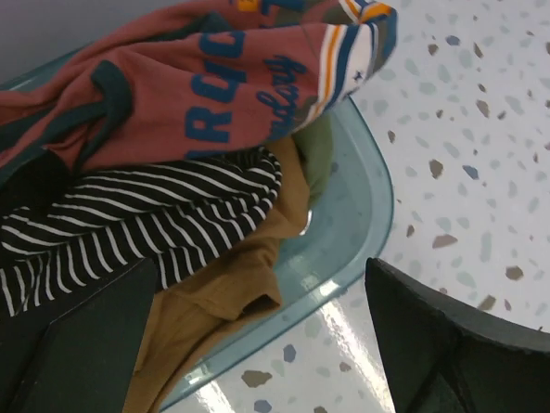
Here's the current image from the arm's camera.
1. Straight-line distance, the point at 5,190 to the point at 364,325 (mm)? Just the number.
302
2. distance from camera to the point at 189,191 (mm)? Just the number.
229
3. If you measured straight from the point at 498,267 to the point at 172,298 with a ruler, what would you get (mm)? Just the number.
312
4. Along the viewing direction, how far away is the point at 208,395 (mm)? Just the number.
314
5. Depth reading at the point at 498,267 (mm)? Just the number.
356
6. Tell me how far into the scene the point at 172,298 sits, measured from the camera. [mm] Just the number.
265
7. How far is the point at 364,325 from where the picture was taken (mm)? Just the number.
336
8. What distance is the point at 123,289 from the camera at (mm)? Just the number.
117
